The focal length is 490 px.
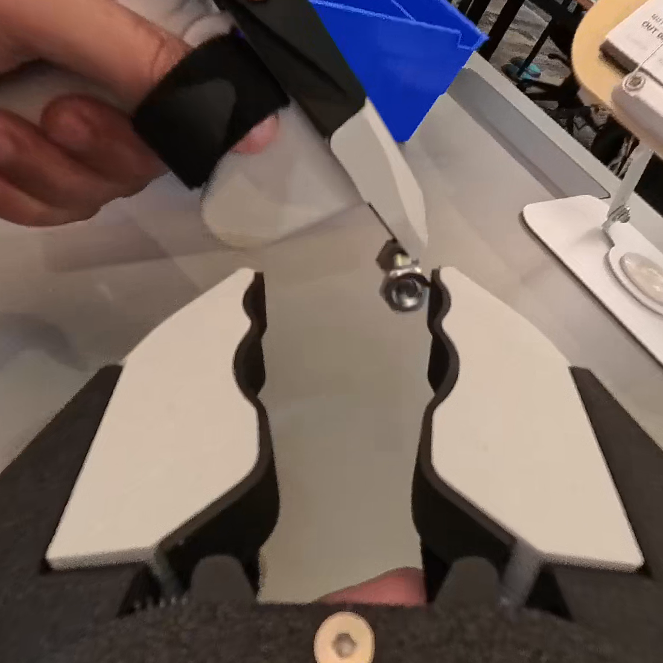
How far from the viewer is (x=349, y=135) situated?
0.417 ft

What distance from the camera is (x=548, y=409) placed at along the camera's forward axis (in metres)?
0.082

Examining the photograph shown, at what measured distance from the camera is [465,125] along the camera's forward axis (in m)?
0.502

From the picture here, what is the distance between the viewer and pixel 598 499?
6.8cm

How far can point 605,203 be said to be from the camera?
1.709 ft

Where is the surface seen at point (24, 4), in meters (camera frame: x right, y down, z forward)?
(-0.066, -0.072, 0.105)

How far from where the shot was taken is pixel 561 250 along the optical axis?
0.404 metres

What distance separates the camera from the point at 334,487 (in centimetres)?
21.0

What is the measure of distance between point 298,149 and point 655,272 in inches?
16.66

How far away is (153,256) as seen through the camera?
248mm

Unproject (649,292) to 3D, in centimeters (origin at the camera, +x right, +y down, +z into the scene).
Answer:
(27.5, -3.5, 40.4)

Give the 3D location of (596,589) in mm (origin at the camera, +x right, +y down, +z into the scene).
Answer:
(32, 30, 58)

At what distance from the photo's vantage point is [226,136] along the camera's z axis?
115 millimetres
